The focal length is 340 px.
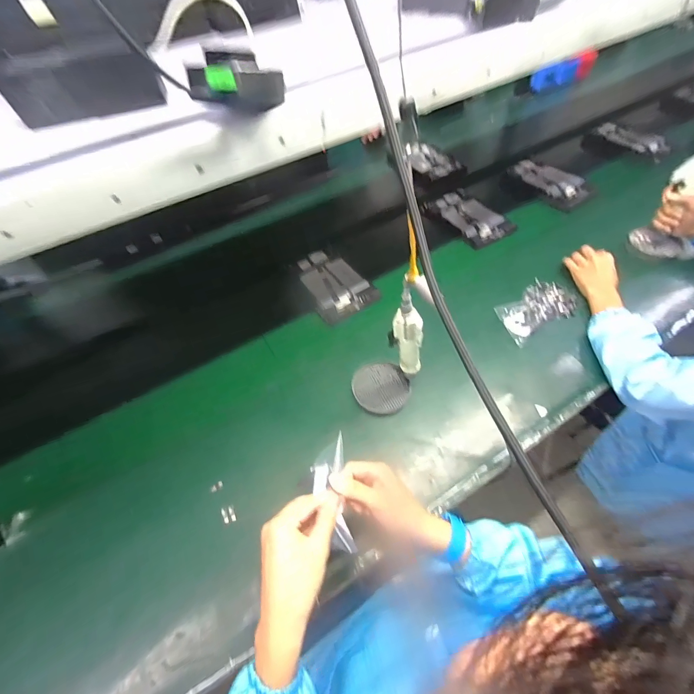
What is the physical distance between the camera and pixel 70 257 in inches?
37.01

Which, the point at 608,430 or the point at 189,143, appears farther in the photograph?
the point at 608,430

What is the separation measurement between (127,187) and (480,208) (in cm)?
91.4

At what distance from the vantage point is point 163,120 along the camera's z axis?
411 millimetres

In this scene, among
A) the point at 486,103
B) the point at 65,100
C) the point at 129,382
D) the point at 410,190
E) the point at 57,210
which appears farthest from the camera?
the point at 486,103

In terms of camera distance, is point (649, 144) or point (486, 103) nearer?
point (649, 144)

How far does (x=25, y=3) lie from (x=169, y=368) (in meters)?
0.86

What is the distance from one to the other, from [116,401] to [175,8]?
1.01 metres

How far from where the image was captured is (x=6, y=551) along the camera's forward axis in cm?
58.6

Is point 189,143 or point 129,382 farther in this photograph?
point 129,382

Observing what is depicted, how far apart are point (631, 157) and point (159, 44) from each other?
1.38 metres

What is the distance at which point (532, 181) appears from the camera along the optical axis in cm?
101.1

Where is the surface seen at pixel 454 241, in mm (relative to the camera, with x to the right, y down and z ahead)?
(290, -287, 909)

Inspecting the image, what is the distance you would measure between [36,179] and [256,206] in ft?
2.79

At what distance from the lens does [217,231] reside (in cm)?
108.5

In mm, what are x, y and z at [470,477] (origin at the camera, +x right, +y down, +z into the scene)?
(211, 223, 574)

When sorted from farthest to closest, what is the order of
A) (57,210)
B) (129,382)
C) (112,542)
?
(129,382)
(112,542)
(57,210)

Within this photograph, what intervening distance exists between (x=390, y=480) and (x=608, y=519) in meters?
1.16

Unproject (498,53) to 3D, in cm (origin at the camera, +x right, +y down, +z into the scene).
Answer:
(22.2, -42.9, 49.1)

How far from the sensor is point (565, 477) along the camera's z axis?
3.998 ft

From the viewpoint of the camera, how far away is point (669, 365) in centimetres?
57.7

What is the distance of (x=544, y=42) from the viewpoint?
515 mm

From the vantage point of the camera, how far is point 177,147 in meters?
0.36
